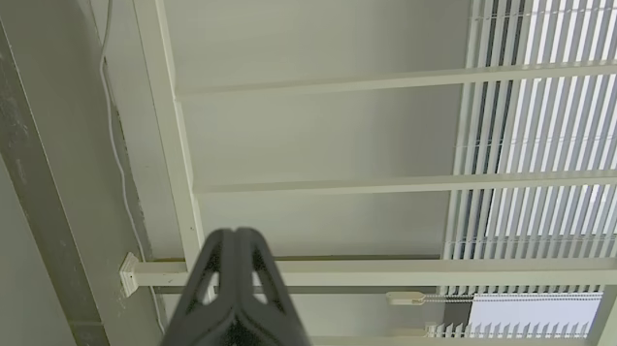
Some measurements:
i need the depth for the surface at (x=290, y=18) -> About 98.0 cm.
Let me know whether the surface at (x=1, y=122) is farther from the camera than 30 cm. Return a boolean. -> True
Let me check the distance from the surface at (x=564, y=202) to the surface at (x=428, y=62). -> About 38.9 cm.
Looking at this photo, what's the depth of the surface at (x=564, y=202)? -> About 104.2 cm.
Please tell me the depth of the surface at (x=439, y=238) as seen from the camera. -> About 116.0 cm.
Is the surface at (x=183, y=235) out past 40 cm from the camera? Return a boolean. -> True
